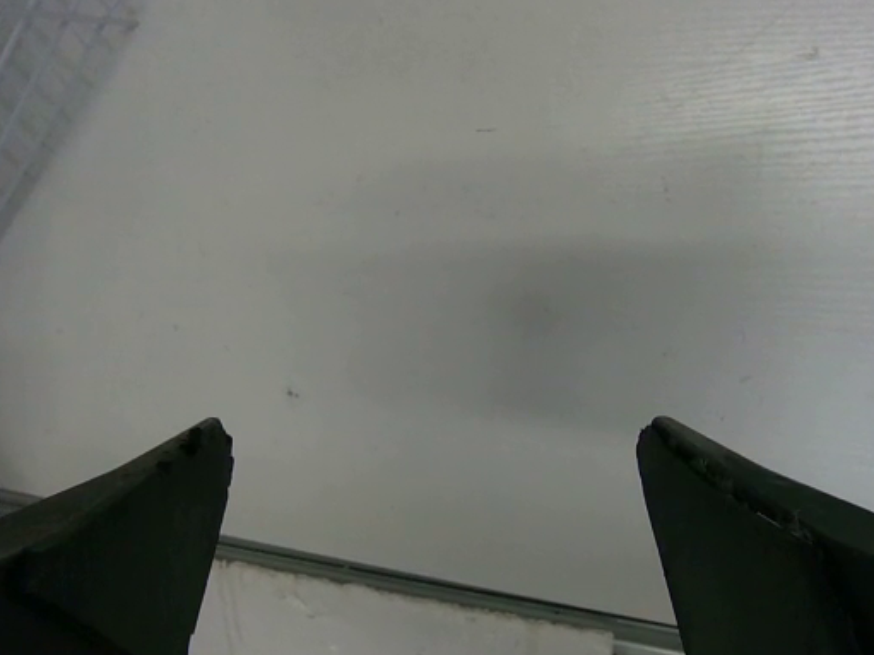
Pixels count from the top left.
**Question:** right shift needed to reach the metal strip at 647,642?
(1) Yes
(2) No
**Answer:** 1

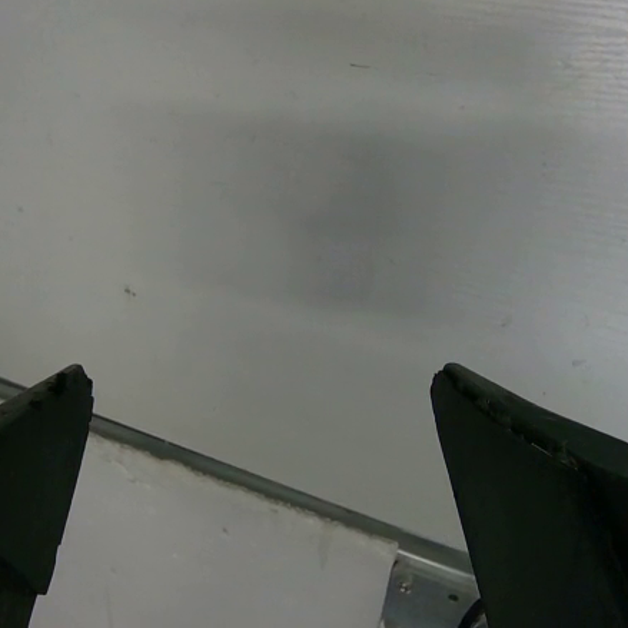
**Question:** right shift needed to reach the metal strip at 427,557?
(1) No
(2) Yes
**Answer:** 2

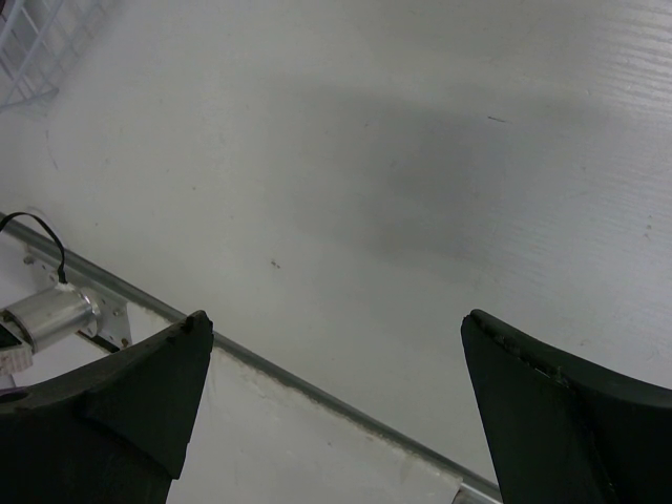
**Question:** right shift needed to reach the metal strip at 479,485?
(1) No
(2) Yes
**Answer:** 2

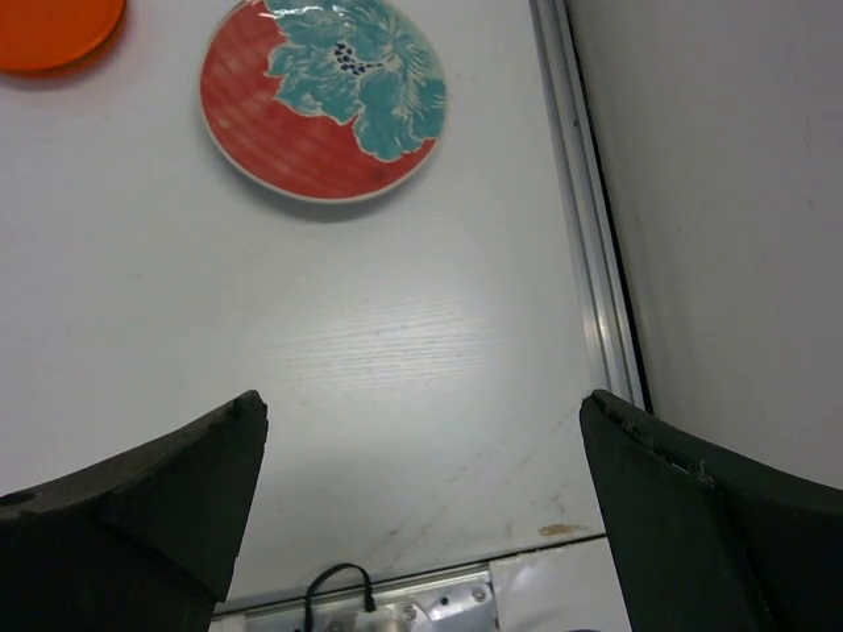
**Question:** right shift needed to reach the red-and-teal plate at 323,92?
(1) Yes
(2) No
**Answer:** 2

